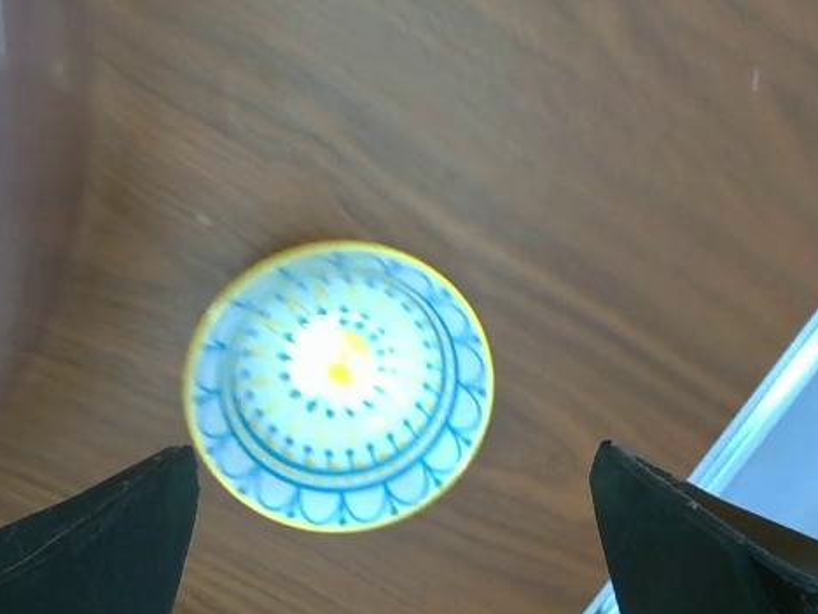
Query: Are my finger tips less than 10 in off from the blue-floral plate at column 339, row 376? Return a boolean.
Result: True
